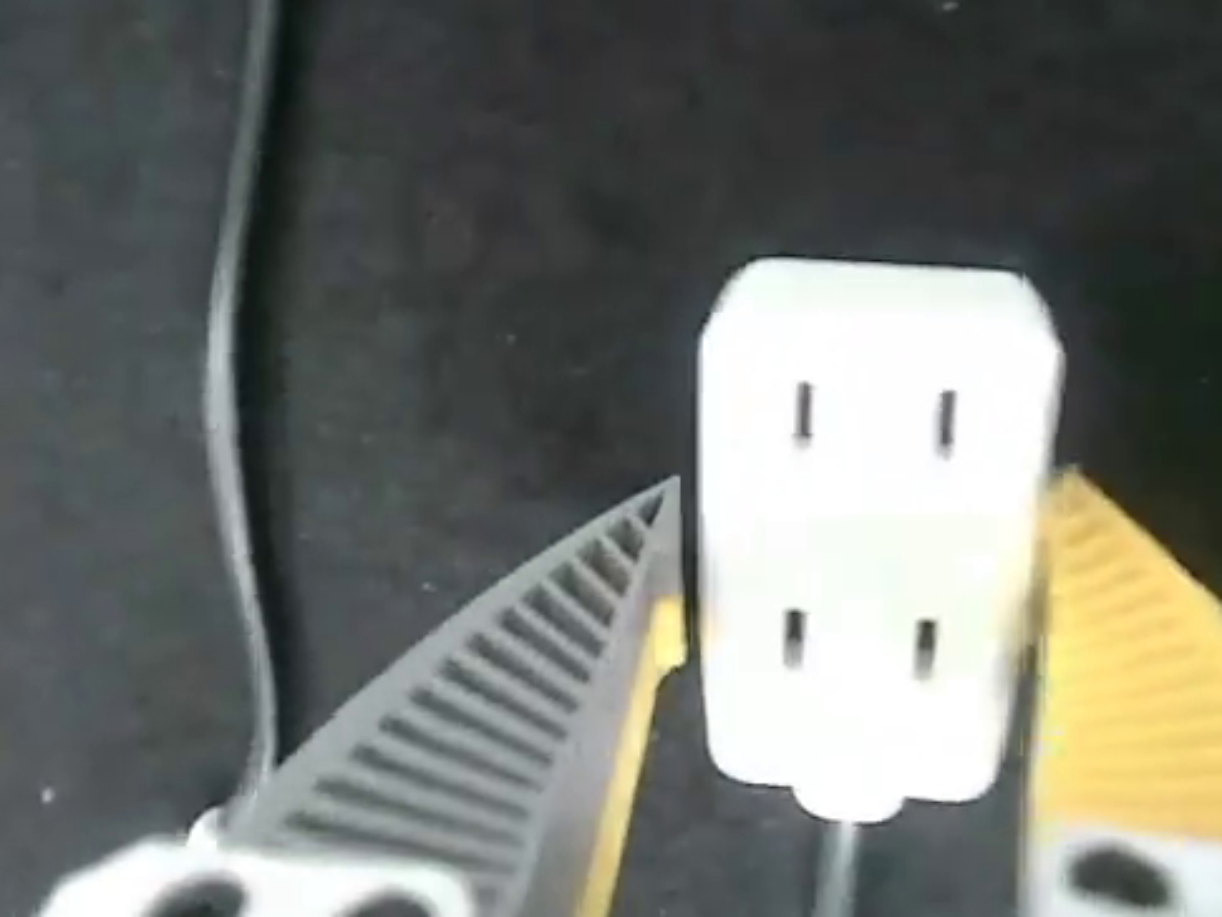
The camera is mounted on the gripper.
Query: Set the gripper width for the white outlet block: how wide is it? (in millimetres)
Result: 35
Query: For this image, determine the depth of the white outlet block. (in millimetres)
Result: 113
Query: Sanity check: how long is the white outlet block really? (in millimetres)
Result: 64
